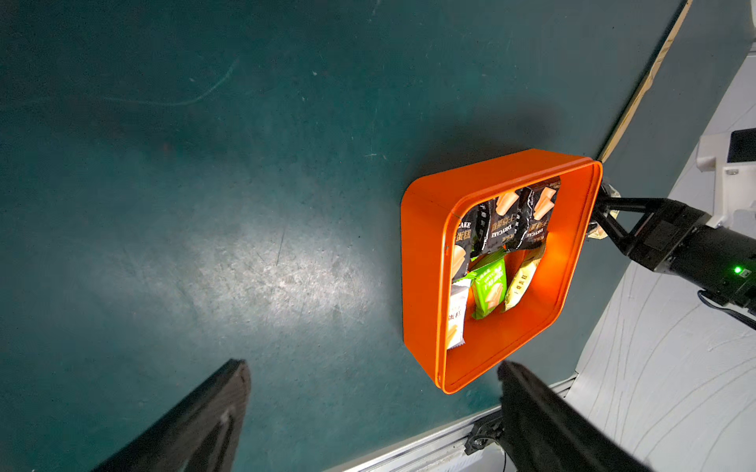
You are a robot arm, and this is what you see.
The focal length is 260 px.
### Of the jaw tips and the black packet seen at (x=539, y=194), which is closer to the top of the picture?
the black packet seen at (x=539, y=194)

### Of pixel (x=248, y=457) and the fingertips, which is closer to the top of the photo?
the fingertips

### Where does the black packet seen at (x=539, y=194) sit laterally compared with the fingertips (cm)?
right: 15.2

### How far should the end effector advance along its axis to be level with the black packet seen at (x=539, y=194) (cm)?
17.0

